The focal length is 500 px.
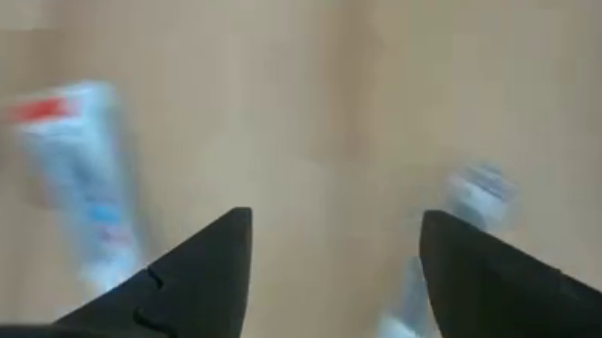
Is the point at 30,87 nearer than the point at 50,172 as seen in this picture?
No

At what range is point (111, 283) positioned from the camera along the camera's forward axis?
0.176 m

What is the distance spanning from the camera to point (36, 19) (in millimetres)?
216

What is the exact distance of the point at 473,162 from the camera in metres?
0.196

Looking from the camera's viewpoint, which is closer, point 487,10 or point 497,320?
point 497,320

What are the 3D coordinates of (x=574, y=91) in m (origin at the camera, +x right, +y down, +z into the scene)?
(0.110, -0.031, 0.198)

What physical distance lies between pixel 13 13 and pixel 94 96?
61 millimetres

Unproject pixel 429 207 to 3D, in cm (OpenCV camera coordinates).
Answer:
(5.0, 1.5, 19.5)

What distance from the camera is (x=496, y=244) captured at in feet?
0.286

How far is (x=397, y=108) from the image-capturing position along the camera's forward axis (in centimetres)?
20.1

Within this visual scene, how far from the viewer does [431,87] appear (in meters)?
0.202

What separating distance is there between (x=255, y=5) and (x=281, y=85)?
0.038m

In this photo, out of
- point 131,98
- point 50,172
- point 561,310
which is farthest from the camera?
point 131,98

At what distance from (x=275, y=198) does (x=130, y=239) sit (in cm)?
5.6

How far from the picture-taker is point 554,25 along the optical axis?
20.3 cm

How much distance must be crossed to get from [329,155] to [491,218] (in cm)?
6.7

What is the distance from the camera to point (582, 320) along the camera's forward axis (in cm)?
6.2

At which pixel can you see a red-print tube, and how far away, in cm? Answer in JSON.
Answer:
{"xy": [81, 204], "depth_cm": 18.1}
